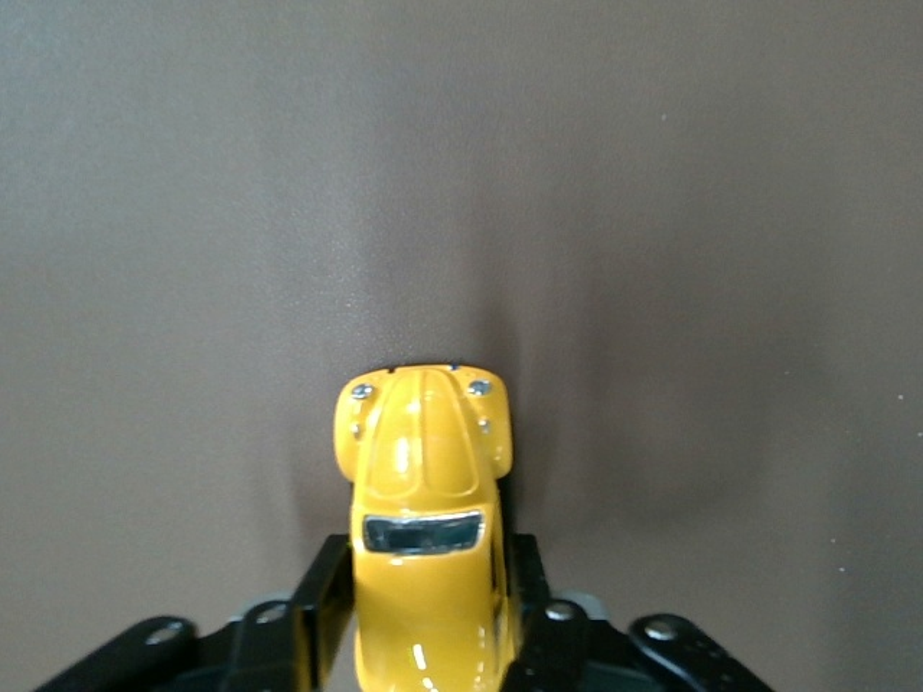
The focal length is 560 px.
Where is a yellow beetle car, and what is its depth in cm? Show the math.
Location: (421, 431)
Edge pixels: (351, 529), (503, 527)
Size in pixels = sqrt((503 - 351)^2 + (529 - 527)^2) = 152 px
Real size ≈ 3.8 cm
Depth = focal length * real size / size in pixels = 560 * 3.8 / 152 = 14.0 cm
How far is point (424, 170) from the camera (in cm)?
15.6
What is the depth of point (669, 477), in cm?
16.6
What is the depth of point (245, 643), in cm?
10.5
